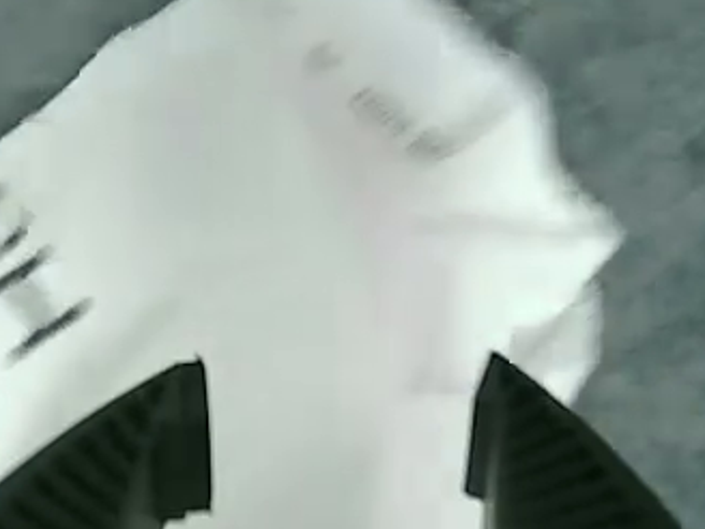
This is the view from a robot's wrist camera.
What's the camera's distance to the white shirt seen at (226, 267)?
8.3 inches
Has point (379, 125) got more than 20 inches of space between it and the camera? (Y/N)
N
Along the viewing direction, how far away is point (37, 132)?
8.2 inches
What's the depth of point (426, 168) in this frame?
8.2 inches
Tell me the distance from the viewpoint to point (280, 323).
8.3 inches
How much distance separates the camera from point (366, 304)?
8.3 inches
In this picture, how far from the camera is point (78, 13)?
8.5 inches
